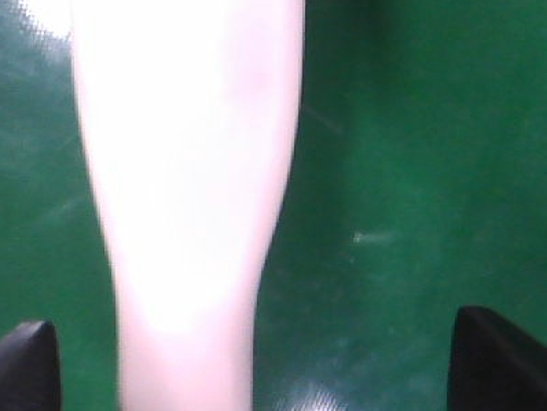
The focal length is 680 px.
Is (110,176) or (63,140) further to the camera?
(63,140)

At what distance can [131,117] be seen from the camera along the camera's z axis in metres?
0.109

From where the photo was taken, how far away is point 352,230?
0.179 meters

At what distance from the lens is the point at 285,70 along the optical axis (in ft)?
0.374

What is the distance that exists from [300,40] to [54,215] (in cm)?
9.1

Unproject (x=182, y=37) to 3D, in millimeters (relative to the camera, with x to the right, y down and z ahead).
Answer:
(-14, -26, 106)

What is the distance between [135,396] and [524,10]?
12.5 centimetres

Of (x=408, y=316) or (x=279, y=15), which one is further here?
(x=408, y=316)

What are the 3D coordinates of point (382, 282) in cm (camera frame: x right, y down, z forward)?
(2.9, 2.1, 18.3)

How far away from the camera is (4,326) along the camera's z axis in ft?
0.610

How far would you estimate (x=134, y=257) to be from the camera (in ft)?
0.379

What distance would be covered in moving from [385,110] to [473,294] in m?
0.056

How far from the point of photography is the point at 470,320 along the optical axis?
112 millimetres

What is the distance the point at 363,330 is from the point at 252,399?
0.124ft

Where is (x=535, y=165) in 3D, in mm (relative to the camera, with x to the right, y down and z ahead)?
(66, -10, 175)

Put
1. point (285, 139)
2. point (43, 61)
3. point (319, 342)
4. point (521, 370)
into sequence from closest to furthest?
1. point (521, 370)
2. point (285, 139)
3. point (43, 61)
4. point (319, 342)

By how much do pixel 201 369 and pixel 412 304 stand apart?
0.082m

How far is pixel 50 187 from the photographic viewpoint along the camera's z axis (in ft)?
0.575

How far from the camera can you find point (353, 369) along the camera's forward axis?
190 millimetres

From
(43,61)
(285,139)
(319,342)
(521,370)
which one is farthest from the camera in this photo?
(319,342)

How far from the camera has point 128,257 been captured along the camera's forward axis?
4.57 inches

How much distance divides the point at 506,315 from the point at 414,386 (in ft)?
0.105

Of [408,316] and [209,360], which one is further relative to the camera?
[408,316]
